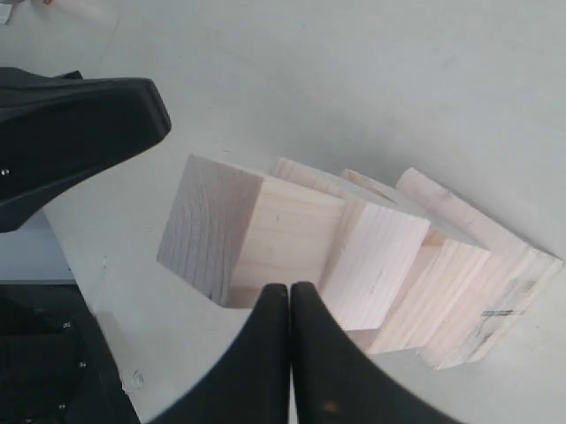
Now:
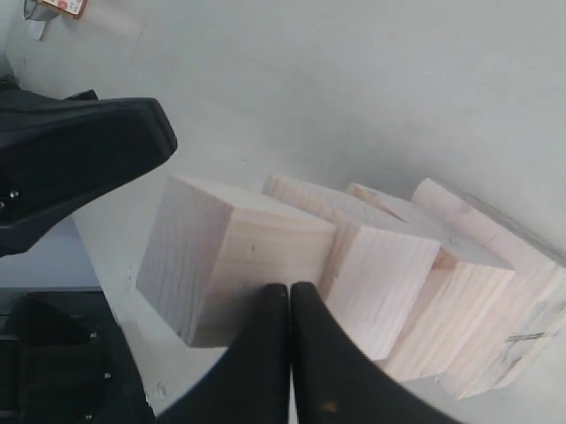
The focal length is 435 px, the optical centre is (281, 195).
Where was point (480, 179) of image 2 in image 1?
[456, 171]
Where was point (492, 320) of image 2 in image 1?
[469, 296]
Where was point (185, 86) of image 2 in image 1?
[165, 76]
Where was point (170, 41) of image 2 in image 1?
[149, 30]
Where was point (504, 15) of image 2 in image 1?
[480, 19]
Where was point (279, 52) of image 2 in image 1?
[262, 46]
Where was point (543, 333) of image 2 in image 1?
[512, 310]
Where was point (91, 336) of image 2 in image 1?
[65, 325]
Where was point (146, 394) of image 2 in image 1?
[122, 382]
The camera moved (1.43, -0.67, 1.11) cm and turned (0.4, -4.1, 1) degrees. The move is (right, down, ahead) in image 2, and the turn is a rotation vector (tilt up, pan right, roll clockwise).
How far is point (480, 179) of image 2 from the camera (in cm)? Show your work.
Same point in image 1: (456, 171)
Lens distortion: small
With the camera's turn undone = (456, 171) rotated by (-0.4, 4.1, -1) degrees = (493, 170)
Shift in x = 493 - 480 = 13 px
Pixels from centre = 493 - 281 = 212 px
Depth = (focal length · move right - pixels from centre · move ahead) / shift = (435 · 1.43 - 212 · 1.11) / 13 = (622.05 - 235.32) / 13 = 386.73 / 13 = 29.7 cm
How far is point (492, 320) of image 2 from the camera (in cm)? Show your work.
Same point in image 1: (469, 296)
Lens distortion: small
With the camera's turn undone = (469, 296) rotated by (-0.4, 4.1, -1) degrees = (509, 299)
Shift in y = 299 - 320 = -21 px
Pixels from centre = 299 - 195 = 104 px
Depth = (focal length · move down - pixels from centre · move ahead) / shift = (435 · (-0.67) - 104 · 1.11) / (-21) = (-291.45 - 115.44) / (-21) = -406.89 / (-21) = 19.4 cm
